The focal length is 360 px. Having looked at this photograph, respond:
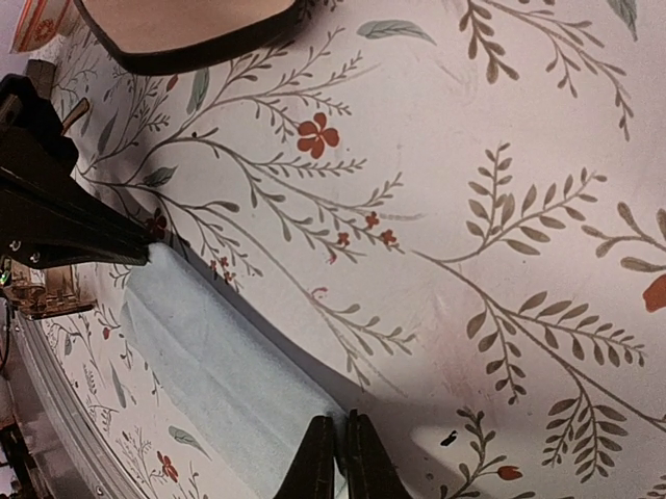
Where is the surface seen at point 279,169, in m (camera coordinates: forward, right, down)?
(0.109, -0.017, -0.024)

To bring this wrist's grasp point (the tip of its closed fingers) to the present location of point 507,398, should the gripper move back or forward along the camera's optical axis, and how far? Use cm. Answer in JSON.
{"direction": "back", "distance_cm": 1.8}

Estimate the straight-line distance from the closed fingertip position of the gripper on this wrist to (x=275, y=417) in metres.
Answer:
0.027

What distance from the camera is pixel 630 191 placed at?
6.1 cm

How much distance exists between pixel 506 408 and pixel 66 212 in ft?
0.533

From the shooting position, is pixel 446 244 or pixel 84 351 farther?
pixel 84 351

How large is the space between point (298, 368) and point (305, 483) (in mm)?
47

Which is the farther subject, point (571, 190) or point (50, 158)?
point (50, 158)

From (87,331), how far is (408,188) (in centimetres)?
22.6

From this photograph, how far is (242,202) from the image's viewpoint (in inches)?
4.60

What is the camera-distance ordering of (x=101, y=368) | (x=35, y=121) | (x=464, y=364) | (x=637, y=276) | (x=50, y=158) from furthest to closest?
1. (x=101, y=368)
2. (x=35, y=121)
3. (x=50, y=158)
4. (x=464, y=364)
5. (x=637, y=276)

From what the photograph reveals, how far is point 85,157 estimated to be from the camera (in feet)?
0.634

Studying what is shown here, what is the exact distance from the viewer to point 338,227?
99mm

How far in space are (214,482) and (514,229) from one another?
0.161 meters

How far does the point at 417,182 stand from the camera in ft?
0.286

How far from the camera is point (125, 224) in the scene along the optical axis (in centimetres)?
12.7

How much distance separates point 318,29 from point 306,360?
0.347 ft

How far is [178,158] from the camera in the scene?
136 mm

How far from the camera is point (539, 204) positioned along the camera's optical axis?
0.237 ft

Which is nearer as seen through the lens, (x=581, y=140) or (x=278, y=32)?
(x=581, y=140)

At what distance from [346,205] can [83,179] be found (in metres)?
0.199

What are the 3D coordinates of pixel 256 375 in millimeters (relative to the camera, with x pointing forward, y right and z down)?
(112, -26, 43)

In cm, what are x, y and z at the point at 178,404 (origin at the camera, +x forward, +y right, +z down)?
(14.1, -7.2, 7.2)

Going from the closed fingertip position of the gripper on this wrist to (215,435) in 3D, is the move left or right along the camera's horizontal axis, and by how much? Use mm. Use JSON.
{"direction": "left", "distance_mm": 51}

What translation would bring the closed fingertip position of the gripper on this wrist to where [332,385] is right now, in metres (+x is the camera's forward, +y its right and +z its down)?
(0.007, -0.002, -0.011)

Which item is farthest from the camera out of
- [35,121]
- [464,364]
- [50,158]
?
[35,121]

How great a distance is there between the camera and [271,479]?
113 millimetres
